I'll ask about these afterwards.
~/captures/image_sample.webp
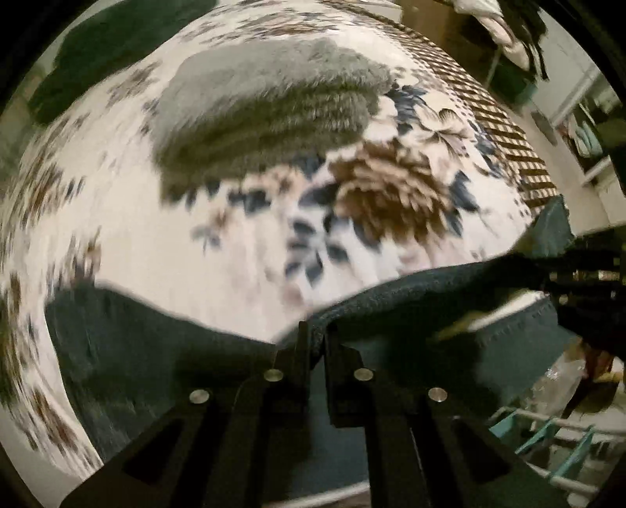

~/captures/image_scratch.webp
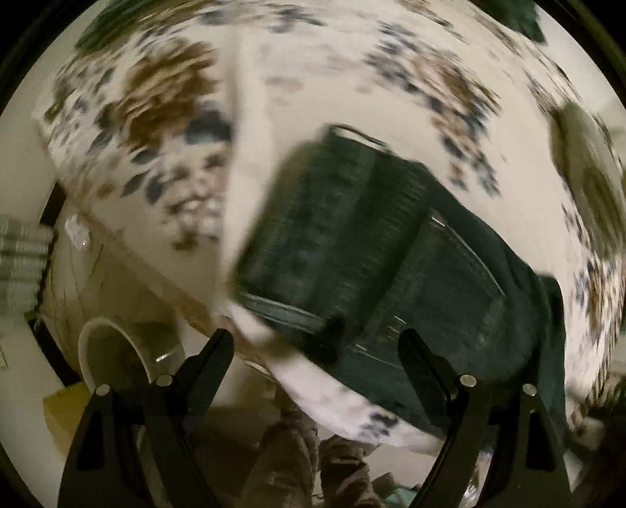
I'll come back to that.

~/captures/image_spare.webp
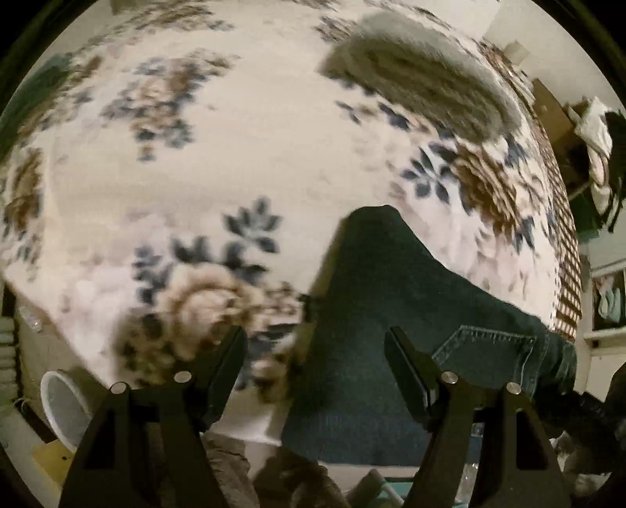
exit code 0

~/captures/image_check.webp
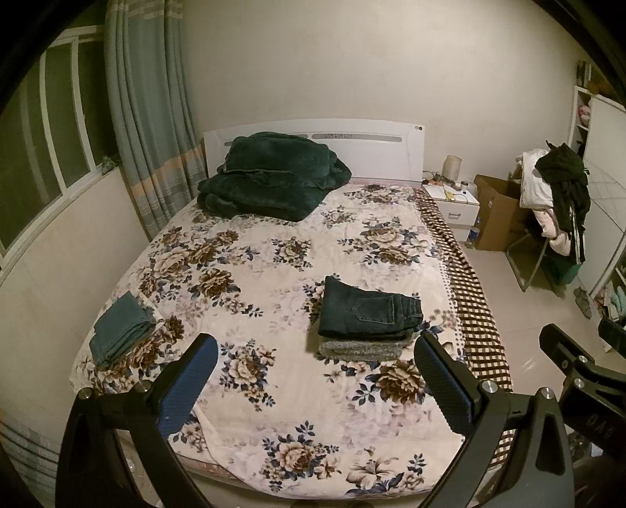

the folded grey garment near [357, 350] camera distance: 0.65 meters.
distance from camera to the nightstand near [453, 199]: 1.57 meters.
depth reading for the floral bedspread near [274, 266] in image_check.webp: 1.01 meters.
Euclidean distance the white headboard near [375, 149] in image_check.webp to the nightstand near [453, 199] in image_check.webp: 0.72 meters.
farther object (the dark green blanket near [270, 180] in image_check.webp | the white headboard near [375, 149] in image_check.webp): The white headboard.
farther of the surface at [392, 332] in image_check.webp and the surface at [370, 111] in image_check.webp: The surface at [370, 111] in image_check.webp.
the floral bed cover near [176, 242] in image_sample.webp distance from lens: 0.27 meters.
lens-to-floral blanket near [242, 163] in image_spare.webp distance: 0.22 meters.
